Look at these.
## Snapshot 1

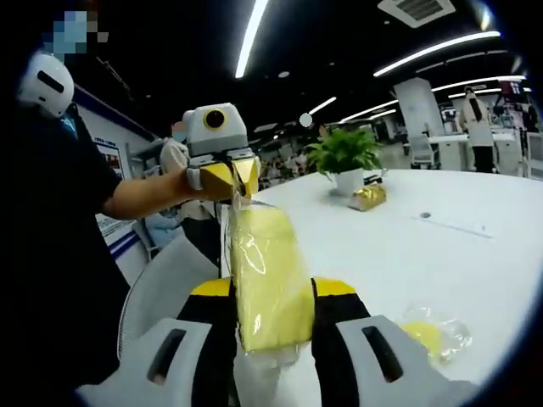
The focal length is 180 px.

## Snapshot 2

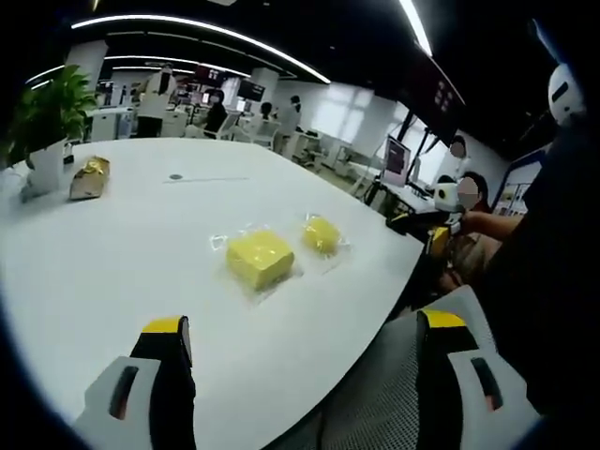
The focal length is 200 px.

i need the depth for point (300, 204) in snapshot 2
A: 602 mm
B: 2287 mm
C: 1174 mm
A: 602 mm

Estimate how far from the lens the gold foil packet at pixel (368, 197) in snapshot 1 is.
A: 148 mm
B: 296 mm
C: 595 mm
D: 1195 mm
C: 595 mm

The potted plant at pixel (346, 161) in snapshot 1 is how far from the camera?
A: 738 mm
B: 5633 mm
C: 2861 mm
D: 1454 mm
A: 738 mm

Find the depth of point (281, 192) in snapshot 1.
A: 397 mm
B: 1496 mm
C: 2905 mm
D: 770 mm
B: 1496 mm

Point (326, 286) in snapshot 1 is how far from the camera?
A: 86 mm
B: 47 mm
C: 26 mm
A: 86 mm

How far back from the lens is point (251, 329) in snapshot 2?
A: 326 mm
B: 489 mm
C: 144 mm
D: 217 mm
D: 217 mm

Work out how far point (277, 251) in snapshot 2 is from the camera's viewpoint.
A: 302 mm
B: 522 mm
A: 302 mm

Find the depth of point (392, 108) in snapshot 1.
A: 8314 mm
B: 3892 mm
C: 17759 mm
B: 3892 mm

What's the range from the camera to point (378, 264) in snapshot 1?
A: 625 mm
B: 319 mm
B: 319 mm

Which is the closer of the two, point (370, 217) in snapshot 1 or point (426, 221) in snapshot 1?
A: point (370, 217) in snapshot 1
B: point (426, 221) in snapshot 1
B: point (426, 221) in snapshot 1

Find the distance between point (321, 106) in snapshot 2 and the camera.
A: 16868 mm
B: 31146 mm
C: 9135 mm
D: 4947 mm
D: 4947 mm

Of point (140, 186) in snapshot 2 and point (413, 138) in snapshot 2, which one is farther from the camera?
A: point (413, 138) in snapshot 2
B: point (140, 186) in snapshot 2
A: point (413, 138) in snapshot 2

